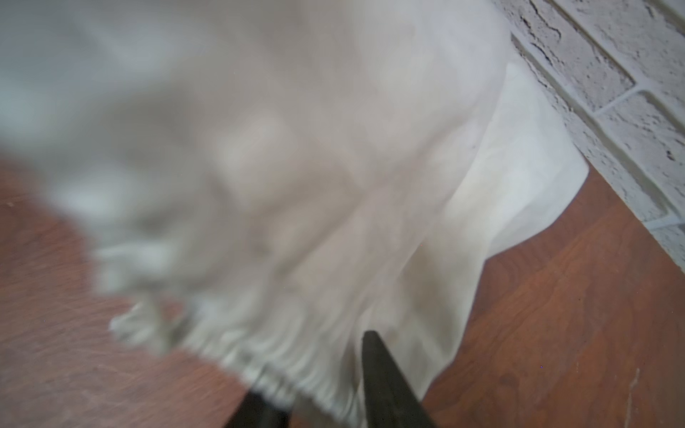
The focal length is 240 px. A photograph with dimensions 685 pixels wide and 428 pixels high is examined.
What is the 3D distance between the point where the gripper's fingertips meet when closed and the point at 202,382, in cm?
7.4

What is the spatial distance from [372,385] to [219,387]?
0.092 meters

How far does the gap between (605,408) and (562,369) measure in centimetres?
3.6

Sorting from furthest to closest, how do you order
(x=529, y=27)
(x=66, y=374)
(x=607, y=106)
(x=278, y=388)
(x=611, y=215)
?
(x=529, y=27) → (x=607, y=106) → (x=611, y=215) → (x=66, y=374) → (x=278, y=388)

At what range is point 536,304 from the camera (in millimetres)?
193

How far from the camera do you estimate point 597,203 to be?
272 mm

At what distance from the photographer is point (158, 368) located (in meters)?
0.117

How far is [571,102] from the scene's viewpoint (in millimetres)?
316

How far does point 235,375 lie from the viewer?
0.404ft

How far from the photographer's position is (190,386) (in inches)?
4.61

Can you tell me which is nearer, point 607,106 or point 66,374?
point 66,374

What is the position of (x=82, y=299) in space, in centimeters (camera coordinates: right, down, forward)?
(-12.4, 4.2, 12.0)

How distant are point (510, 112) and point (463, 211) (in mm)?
79

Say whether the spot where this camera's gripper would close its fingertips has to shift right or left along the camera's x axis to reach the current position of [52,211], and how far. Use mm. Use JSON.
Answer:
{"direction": "left", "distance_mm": 152}

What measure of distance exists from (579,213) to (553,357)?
162 millimetres

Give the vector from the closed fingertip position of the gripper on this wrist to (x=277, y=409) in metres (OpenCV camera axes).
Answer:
(-0.015, -0.002, -0.032)

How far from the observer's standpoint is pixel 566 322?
0.634 ft

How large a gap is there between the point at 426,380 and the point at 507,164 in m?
0.142

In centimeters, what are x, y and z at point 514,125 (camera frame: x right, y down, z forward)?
(13.3, -5.7, 17.3)

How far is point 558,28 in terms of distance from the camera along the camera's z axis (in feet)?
1.008

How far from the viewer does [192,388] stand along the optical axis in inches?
4.61

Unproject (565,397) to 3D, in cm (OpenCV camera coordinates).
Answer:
(16.3, 12.1, 16.7)

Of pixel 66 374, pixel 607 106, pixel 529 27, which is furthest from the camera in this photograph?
pixel 529 27

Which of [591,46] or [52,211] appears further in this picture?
[591,46]

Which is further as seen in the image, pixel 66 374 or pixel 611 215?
pixel 611 215

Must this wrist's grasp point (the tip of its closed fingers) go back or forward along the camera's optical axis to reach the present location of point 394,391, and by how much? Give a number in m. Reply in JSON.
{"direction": "back", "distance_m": 0.031}

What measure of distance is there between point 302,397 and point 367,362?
3.1 centimetres
